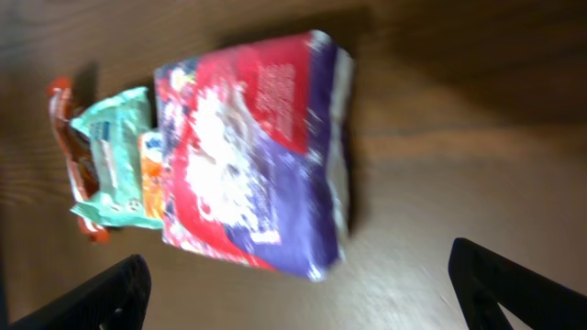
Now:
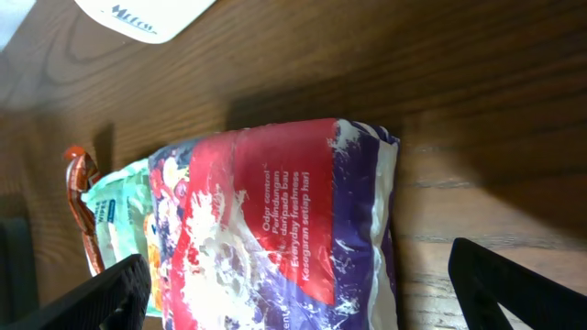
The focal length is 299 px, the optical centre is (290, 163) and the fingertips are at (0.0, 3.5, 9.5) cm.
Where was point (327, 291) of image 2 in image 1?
[302, 144]
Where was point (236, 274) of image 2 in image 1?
[237, 136]
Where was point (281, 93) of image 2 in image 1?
[264, 29]
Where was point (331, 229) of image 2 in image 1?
[306, 101]
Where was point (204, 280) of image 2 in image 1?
[206, 161]
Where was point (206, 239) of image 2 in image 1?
[215, 112]
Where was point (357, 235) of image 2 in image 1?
[323, 109]
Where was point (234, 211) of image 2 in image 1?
[235, 95]
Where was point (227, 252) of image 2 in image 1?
[231, 121]
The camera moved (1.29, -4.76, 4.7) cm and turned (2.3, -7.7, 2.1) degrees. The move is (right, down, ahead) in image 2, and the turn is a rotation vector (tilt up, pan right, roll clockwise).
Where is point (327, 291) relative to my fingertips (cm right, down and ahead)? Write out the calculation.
Same point in image 1: (302, 144)
Lens distortion: small
With the camera's turn undone = (302, 144) rotated by (-2.3, 7.7, -2.1) degrees = (342, 155)
Shift in y = 155 - 291 = -136 px
Pixels from centre = 155 - 163 = -8 px
Depth = (focal length * move down - pixels from centre * move ahead) / shift = (299 * (-4.76) - (-8) * 4.7) / (-136) = (-1423.24 - (-37.6)) / (-136) = -1385.64 / (-136) = 10.2 cm
Right of the camera = (x - centre x) * depth / focal length = (327 - 290) * 10.2 / 299 = 1.3 cm
Down from the camera = (y - centre y) * depth / focal length = (291 - 163) * 10.2 / 299 = 4.4 cm
Offset = (right, down, depth) - fingertips = (1.3, 4.4, 10.2) - (0.0, 3.5, 9.5) = (1.3, 0.9, 0.7) cm
Would closing now pinch that exact spot? maybe
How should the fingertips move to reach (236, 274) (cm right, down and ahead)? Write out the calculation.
Same point in image 1: (237, 136)
Lens distortion: small
With the camera's turn undone = (237, 136) rotated by (-2.3, 7.7, -2.1) degrees = (277, 150)
Shift in y = 150 - 274 = -124 px
Pixels from centre = 150 - 163 = -13 px
Depth = (focal length * move down - pixels from centre * move ahead) / shift = (299 * (-4.76) - (-13) * 4.7) / (-124) = (-1423.24 - (-61.1)) / (-124) = -1362.14 / (-124) = 11.0 cm
Right of the camera = (x - centre x) * depth / focal length = (236 - 290) * 11.0 / 299 = -2.0 cm
Down from the camera = (y - centre y) * depth / focal length = (274 - 163) * 11.0 / 299 = 4.1 cm
Offset = (right, down, depth) - fingertips = (-2.0, 4.1, 11.0) - (0.0, 3.5, 9.5) = (-2.0, 0.6, 1.5) cm
Would closing now pinch that exact spot? maybe
